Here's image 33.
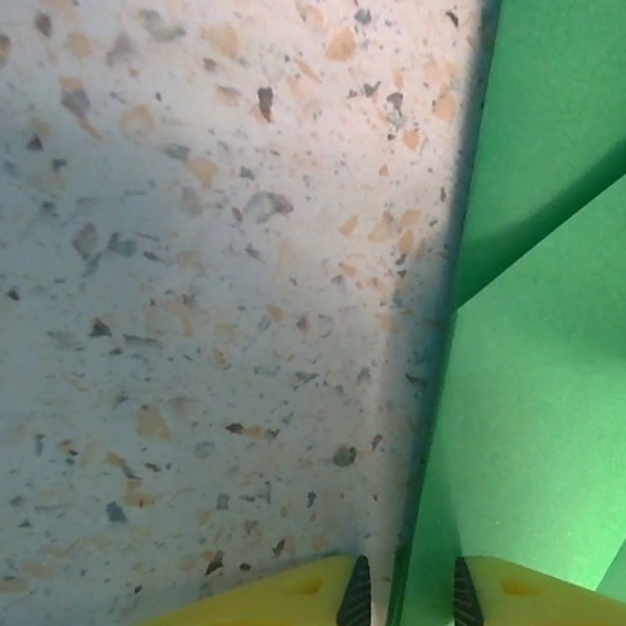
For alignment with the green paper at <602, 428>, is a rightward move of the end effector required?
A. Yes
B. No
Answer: A
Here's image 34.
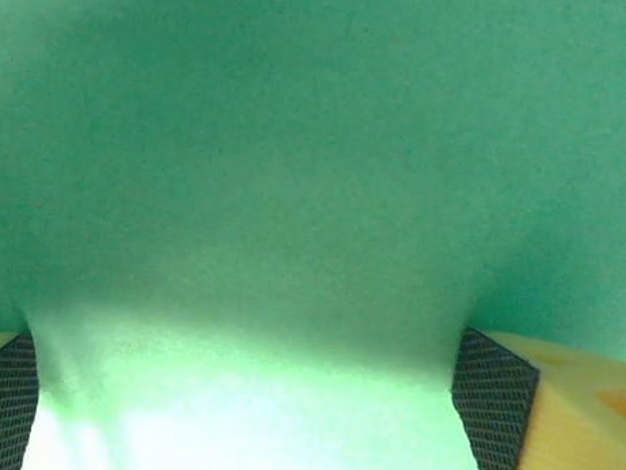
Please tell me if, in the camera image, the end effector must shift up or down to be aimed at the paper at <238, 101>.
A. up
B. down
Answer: A
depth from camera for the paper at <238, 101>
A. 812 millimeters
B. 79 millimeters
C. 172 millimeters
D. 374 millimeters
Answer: B
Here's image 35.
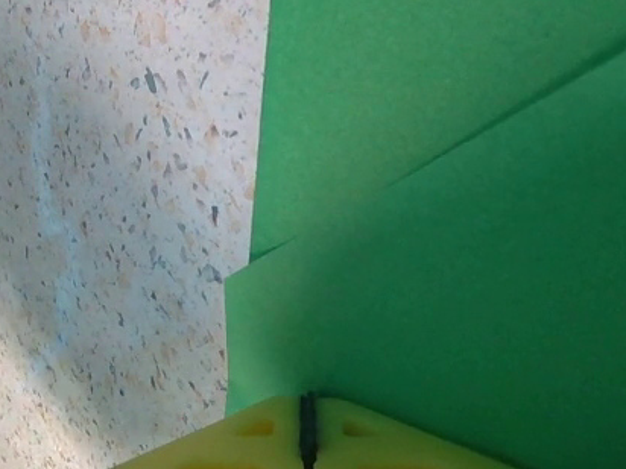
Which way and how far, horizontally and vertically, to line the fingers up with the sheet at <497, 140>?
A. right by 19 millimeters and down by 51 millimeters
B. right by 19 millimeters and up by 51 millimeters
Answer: B
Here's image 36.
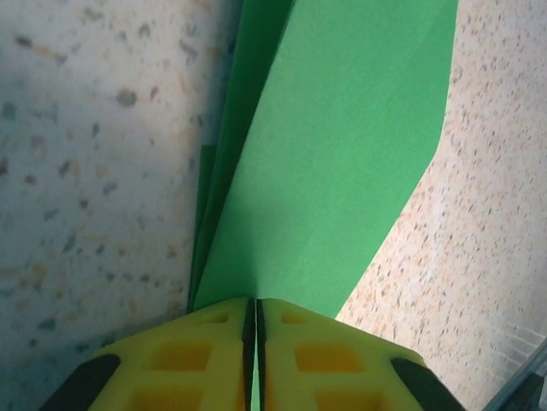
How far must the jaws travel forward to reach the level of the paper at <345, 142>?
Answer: 26 millimeters
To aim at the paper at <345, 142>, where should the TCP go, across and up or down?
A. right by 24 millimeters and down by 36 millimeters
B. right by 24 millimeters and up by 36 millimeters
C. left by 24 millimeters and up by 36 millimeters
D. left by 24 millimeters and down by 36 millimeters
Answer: B
